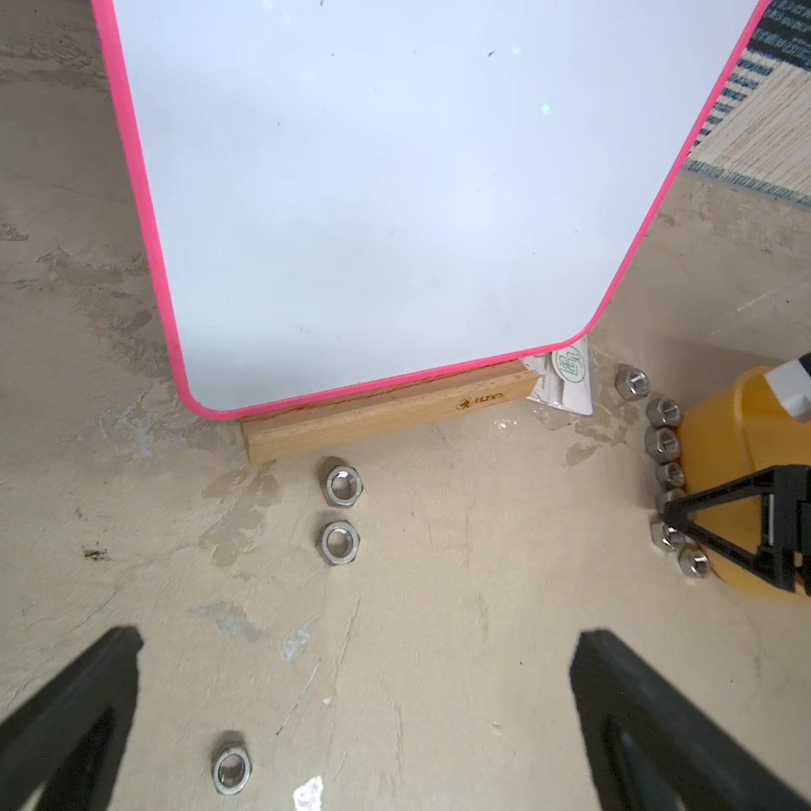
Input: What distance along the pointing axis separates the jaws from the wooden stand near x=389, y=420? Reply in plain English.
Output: Along the tool axis, the wooden stand near x=389, y=420 sits beyond the tool tip by 16.7 cm.
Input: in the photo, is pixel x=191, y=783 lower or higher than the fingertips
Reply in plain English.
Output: Pixel x=191, y=783 is lower in the photo.
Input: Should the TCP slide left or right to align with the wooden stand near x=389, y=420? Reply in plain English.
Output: The lateral correction needed for the wooden stand near x=389, y=420 is to the right.
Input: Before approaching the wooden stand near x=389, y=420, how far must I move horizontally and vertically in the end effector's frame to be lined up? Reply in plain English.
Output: In the tool frame, pointing the fingers straight at the wooden stand near x=389, y=420 calls for a shift of 1.2 cm to the right and 4.4 cm down.
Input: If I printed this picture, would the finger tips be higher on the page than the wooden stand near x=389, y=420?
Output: No.
